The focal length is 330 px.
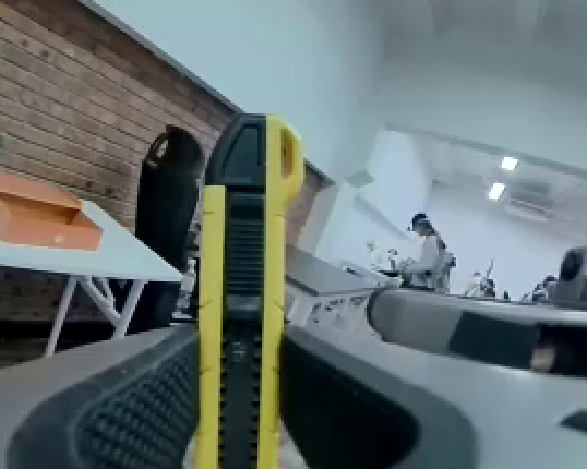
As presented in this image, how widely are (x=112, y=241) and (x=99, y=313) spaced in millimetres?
1003

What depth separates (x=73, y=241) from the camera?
0.65m

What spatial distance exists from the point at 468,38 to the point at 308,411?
354.3cm

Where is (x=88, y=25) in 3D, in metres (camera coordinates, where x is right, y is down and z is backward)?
(-0.786, -0.792, -0.945)

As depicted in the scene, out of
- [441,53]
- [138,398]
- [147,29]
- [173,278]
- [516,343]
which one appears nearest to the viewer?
[138,398]

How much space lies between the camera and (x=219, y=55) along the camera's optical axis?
1.40 m

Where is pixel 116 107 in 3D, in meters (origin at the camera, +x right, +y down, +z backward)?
(-0.756, -0.527, -1.205)

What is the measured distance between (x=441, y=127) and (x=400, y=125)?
36.5 cm

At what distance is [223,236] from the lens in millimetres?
108

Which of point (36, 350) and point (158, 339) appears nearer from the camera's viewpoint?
point (158, 339)

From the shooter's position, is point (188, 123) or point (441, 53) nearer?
point (188, 123)

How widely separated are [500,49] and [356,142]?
1.59 m

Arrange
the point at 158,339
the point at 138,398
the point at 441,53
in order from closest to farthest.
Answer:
the point at 138,398, the point at 158,339, the point at 441,53

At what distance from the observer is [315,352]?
0.324 ft

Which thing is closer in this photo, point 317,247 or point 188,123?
point 188,123

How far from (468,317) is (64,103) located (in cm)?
139.5

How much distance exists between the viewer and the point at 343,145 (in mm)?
2888

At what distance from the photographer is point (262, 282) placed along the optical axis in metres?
0.11

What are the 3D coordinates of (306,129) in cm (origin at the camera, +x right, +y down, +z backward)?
(10.7, -75.0, -230.0)

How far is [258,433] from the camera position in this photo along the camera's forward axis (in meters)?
0.11

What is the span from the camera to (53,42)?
870mm

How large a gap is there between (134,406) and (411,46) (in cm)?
357.9

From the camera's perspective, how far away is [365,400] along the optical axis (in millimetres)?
76
